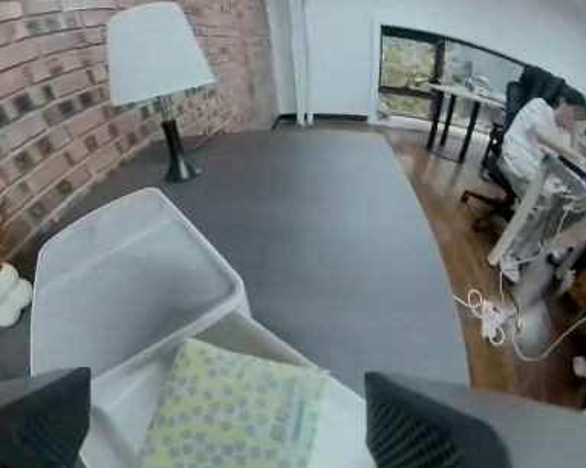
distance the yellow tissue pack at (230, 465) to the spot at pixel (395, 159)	25.6 in
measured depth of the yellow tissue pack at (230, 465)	3.0 in
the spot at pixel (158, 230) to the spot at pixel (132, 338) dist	5.2 in
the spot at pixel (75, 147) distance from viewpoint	17.4 in
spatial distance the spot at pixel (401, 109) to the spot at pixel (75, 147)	152.6 in
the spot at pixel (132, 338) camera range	5.3 in
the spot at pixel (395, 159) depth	22.9 in
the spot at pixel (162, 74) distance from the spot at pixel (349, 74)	134.1 in
